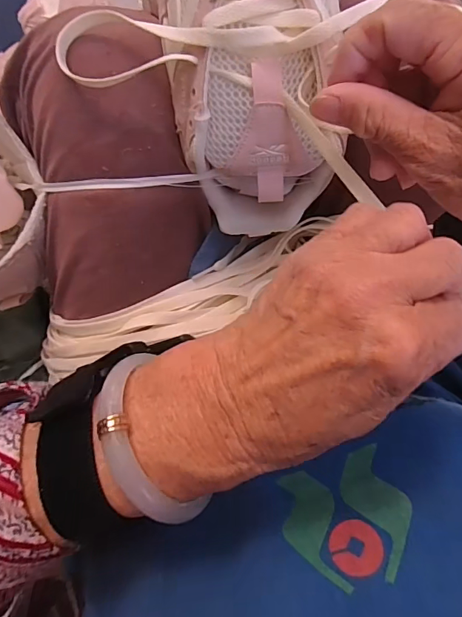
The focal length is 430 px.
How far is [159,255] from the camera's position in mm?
284

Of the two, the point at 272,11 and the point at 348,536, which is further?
the point at 348,536

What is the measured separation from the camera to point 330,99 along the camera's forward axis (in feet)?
0.548

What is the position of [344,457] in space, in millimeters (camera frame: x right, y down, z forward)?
(65, 79, 251)

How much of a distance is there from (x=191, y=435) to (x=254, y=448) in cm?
2.3

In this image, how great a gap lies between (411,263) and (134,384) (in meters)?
0.117

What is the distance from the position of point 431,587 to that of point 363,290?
14.3 centimetres

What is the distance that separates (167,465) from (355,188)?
0.477 feet

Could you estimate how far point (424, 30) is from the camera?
13.5cm

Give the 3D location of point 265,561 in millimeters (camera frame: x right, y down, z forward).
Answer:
(17, 111, 217)

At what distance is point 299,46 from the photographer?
19.0 centimetres

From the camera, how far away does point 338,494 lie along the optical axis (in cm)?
24.1

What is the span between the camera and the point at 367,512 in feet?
0.759

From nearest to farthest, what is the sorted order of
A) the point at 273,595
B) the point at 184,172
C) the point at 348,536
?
the point at 273,595, the point at 348,536, the point at 184,172

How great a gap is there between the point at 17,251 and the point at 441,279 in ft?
0.840

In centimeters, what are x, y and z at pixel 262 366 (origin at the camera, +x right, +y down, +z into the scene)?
(1.2, 1.9, 16.0)

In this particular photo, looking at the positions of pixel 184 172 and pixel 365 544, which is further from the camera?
pixel 184 172

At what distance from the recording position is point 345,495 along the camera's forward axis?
0.788ft

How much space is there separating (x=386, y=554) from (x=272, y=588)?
55 mm

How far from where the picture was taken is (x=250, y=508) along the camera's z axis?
0.782ft

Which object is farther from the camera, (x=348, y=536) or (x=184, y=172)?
(x=184, y=172)

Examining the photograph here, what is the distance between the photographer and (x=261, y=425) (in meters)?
0.161

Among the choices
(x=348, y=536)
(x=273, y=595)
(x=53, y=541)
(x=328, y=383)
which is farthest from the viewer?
(x=348, y=536)
